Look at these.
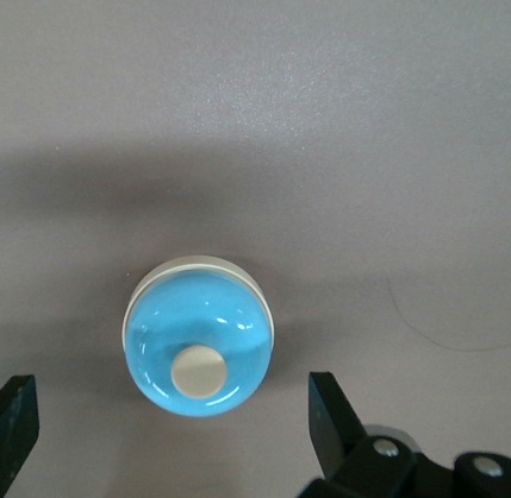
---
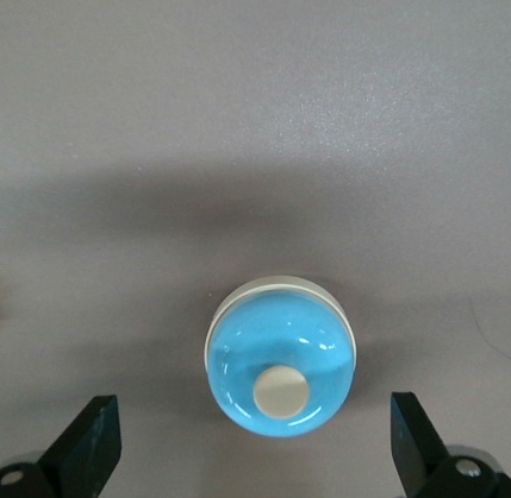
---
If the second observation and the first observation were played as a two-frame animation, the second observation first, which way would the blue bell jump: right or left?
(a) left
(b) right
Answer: (a)
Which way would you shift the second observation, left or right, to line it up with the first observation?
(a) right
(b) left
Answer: (b)
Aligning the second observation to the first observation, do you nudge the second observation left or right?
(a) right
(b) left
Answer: (b)
